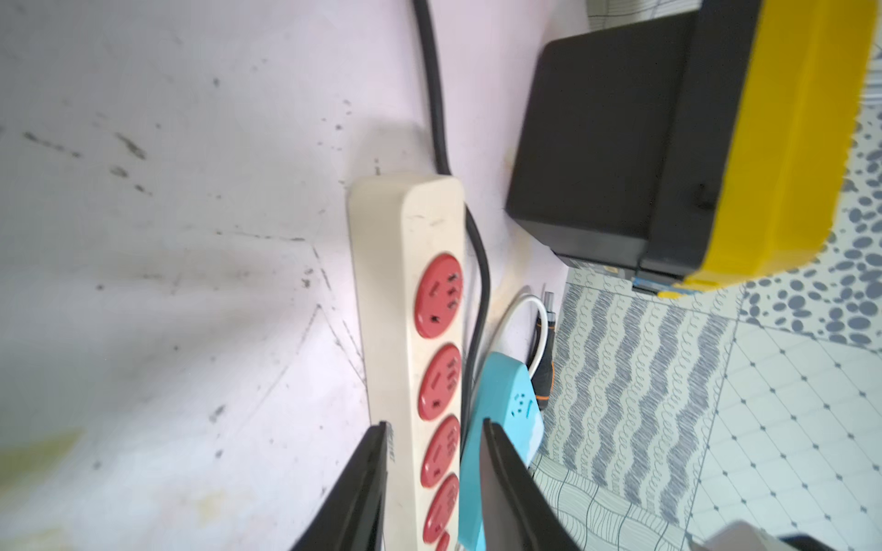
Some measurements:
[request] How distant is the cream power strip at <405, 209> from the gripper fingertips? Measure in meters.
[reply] 0.072 m.
